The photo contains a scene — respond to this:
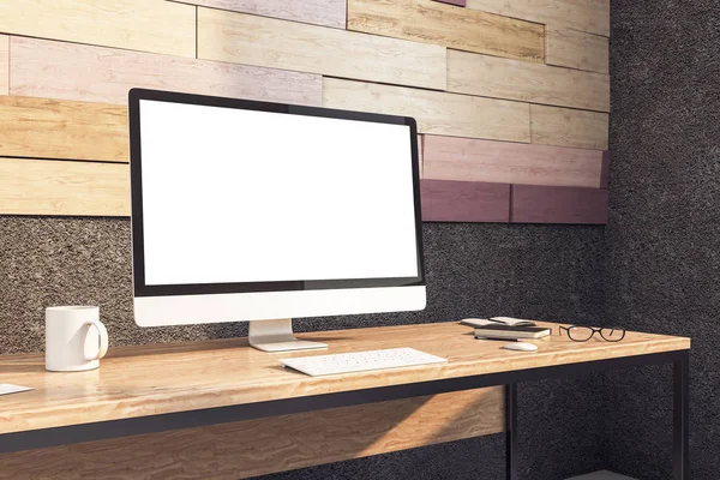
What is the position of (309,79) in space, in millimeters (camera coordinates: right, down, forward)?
(-131, -411, 1926)

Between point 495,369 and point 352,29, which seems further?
point 352,29

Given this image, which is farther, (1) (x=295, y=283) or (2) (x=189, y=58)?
(2) (x=189, y=58)

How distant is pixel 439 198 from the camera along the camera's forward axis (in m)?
2.14

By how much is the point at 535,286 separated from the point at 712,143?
0.66m

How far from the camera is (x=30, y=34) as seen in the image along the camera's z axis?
61.9 inches

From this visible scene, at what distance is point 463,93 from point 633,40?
68 centimetres

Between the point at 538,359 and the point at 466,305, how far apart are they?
0.81 m

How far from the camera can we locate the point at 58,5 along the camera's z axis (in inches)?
63.1

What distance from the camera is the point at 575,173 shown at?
2451 mm

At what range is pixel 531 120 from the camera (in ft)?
7.70

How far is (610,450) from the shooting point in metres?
2.49

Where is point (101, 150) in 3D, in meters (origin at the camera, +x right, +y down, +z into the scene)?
(-0.57, -0.20, 1.64)

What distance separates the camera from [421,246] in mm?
1666

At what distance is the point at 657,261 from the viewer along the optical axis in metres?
2.37

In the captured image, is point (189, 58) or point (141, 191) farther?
point (189, 58)

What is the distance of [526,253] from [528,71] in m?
0.57

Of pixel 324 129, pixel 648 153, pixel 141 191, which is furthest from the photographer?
pixel 648 153

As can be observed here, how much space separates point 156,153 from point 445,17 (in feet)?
3.79

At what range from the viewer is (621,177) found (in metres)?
2.49

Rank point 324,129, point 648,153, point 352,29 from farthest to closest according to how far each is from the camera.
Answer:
point 648,153, point 352,29, point 324,129

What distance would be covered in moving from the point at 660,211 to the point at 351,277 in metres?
1.28

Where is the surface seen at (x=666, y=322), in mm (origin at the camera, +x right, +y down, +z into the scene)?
(950, 255, 2326)
